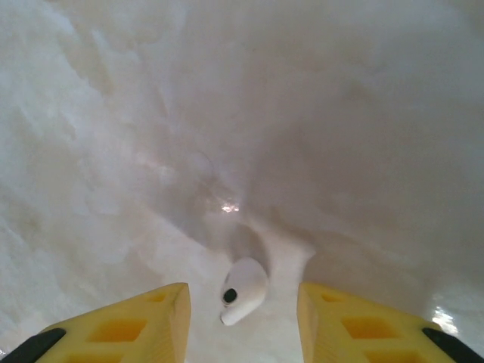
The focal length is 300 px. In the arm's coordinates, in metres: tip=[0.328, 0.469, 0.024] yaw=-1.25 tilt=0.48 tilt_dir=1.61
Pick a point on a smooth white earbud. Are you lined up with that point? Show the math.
Smooth white earbud: at (244, 290)
Where the gripper would land: (244, 297)
Gap right in the picture: about 0.001 m
Gap up in the picture: about 0.003 m
Picture right, in the arm's axes = (cos(yaw), sin(yaw)) = (cos(-1.25), sin(-1.25)) = (0.315, -0.949)
Picture up, in the arm's axes = (-sin(yaw), cos(yaw)) = (0.949, 0.315)
Move = gap right * picture right + gap up * picture up = 0.001 * (0.315, -0.949) + 0.003 * (0.949, 0.315) = (0.003, 0.000) m
Target = tip + move = (0.328, 0.469) + (0.003, 0.000) = (0.331, 0.469) m
Distance to move = sqrt(0.003^2 + 0.000^2) = 0.003 m
Lined up (within 0.02 m)? 0.003 < 0.02, so yes
